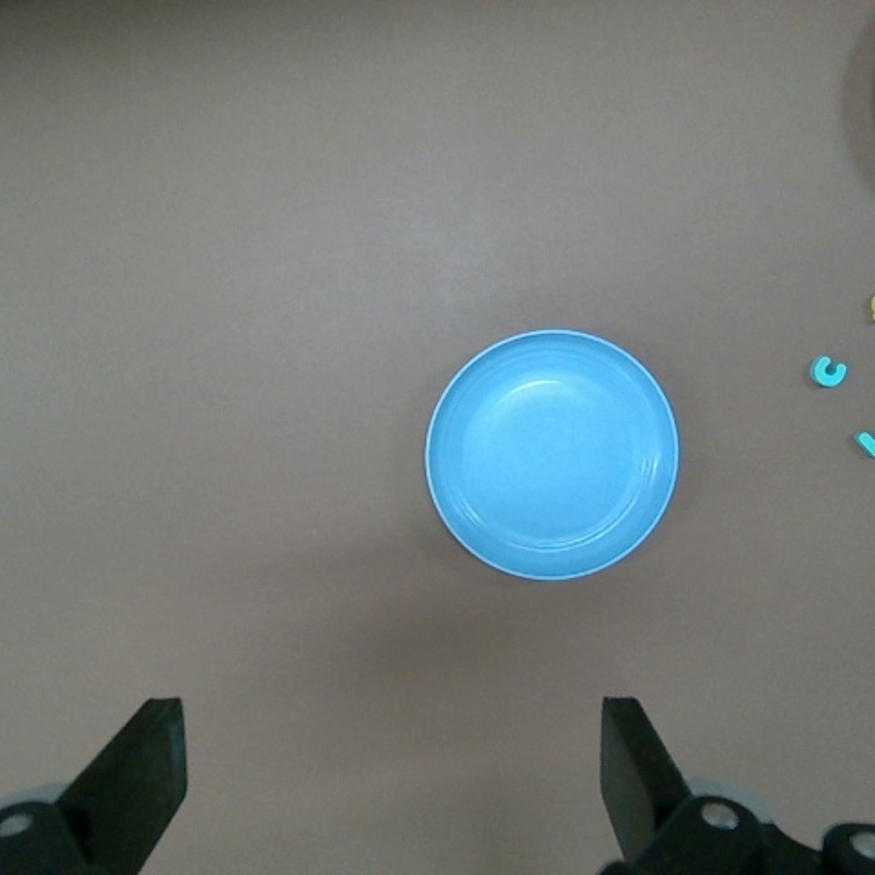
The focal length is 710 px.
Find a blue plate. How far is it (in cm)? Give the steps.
Pixel: (553, 429)
Edges: (427, 454), (677, 454)
Span in pixels = 677 − 427 = 250 px
Actual span ≈ 19.6 cm
Depth = focal length × actual span / span in pixels = 710 × 19.6 / 250 = 55.7 cm
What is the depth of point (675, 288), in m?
0.561
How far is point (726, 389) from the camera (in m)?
0.569
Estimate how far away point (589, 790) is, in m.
0.605
